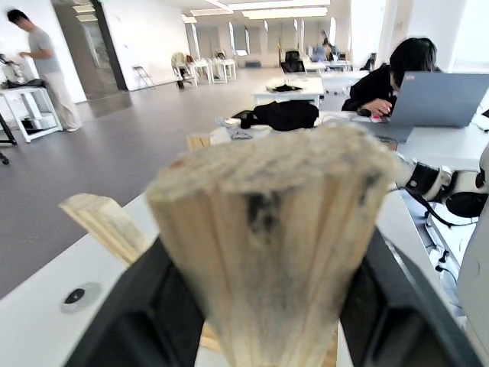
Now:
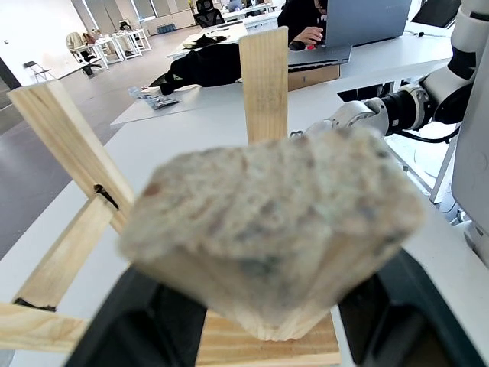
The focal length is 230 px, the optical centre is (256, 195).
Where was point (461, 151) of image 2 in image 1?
[468, 256]
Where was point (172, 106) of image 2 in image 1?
[243, 140]
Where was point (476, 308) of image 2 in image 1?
out of view
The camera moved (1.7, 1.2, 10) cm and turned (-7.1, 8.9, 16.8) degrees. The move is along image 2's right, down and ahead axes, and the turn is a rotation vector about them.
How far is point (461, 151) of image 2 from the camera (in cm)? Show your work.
In image 1: (468, 256)
Lens distortion: small
With the camera's turn undone = (468, 256) rotated by (7.1, -8.9, -16.8) degrees = (412, 171)
Disparity in x = 412 − 461 = -49 px
Pixels from centre = 412 − 256 = 156 px
Depth = (focal length × move right − pixels from centre × move ahead) ÷ disparity = (230 × 1.7 − 156 × 10) ÷ (-49) = (391 − 1560) ÷ (-49) = -1169 ÷ (-49) = 23.9 cm
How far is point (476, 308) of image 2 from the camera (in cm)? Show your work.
In image 1: out of view, so can't triangulate
Estimated depth ≈ 22.0 cm
